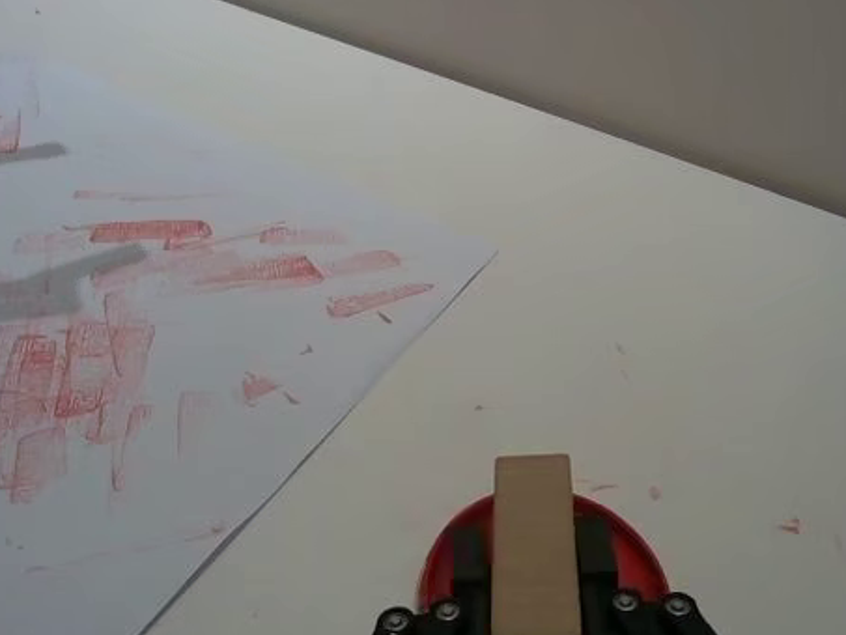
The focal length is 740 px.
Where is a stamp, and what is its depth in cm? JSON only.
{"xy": [535, 570], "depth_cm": 14.9}
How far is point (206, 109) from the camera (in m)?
0.35
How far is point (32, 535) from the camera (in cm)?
18.9
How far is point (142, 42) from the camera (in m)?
0.39
